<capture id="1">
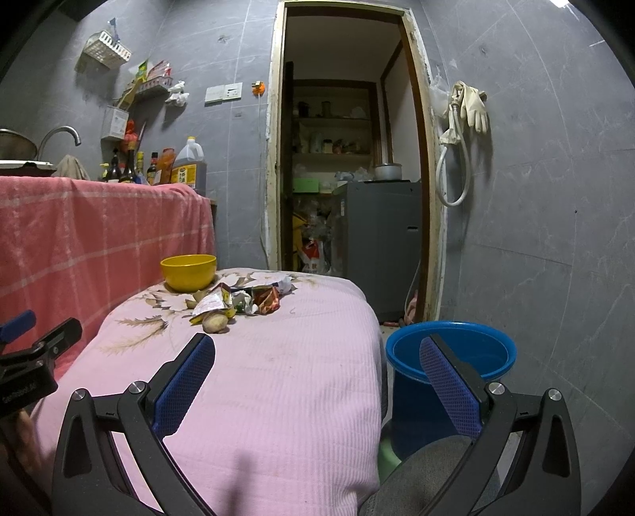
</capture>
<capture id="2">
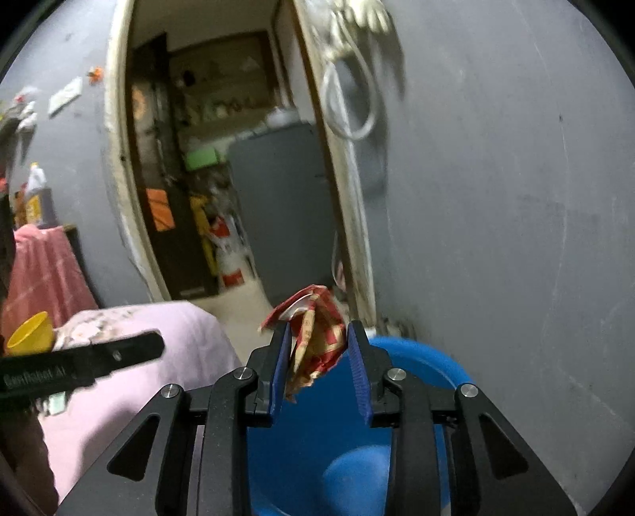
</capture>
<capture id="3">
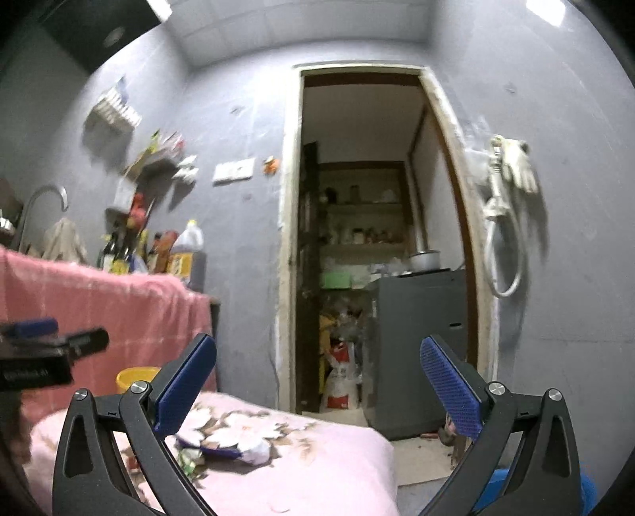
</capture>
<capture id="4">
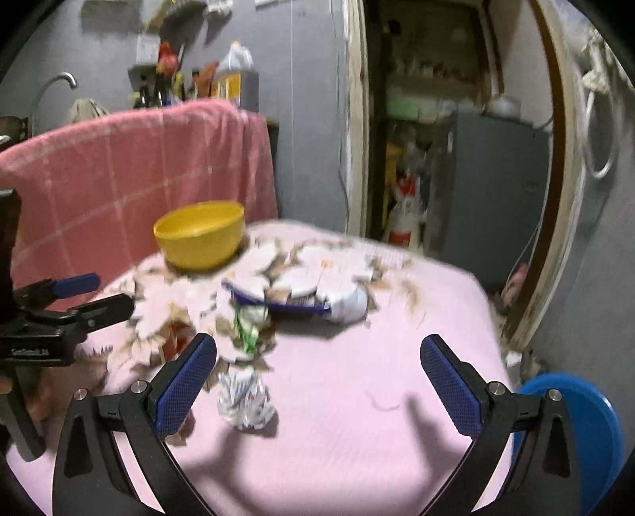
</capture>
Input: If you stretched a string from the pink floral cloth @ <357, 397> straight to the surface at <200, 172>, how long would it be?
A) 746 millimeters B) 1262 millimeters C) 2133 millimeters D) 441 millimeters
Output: D) 441 millimeters
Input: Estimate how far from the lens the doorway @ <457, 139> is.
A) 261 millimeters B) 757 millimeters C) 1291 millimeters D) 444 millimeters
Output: B) 757 millimeters
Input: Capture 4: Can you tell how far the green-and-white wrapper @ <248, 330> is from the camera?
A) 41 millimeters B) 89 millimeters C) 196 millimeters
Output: C) 196 millimeters
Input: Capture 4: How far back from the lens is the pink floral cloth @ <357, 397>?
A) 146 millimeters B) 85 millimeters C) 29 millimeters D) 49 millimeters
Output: A) 146 millimeters
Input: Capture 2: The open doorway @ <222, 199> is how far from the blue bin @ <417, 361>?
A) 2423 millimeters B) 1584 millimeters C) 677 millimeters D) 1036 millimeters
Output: B) 1584 millimeters
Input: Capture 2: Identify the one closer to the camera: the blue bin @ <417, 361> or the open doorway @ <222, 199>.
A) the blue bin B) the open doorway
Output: A) the blue bin
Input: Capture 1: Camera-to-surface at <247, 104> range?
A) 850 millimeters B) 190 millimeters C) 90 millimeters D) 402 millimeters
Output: A) 850 millimeters
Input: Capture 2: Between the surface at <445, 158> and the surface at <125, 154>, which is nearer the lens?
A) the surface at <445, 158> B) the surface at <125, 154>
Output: A) the surface at <445, 158>
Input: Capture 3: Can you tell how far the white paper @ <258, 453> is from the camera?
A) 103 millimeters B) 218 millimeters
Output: B) 218 millimeters
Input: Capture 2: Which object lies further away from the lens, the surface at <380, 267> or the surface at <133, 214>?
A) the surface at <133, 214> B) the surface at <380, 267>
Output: B) the surface at <380, 267>
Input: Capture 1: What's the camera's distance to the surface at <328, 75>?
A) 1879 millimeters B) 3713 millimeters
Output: A) 1879 millimeters
